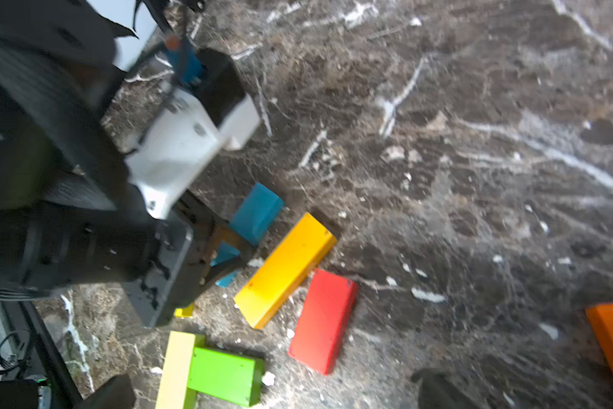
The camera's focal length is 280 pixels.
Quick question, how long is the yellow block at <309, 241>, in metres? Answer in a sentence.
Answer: The span of the yellow block at <309, 241> along its longest direction is 0.090 metres.
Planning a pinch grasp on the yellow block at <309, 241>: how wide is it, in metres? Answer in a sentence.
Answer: To grasp the yellow block at <309, 241>, the gripper must open about 0.031 metres.
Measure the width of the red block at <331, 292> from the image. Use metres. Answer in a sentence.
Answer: The width across the red block at <331, 292> works out to 0.031 metres.
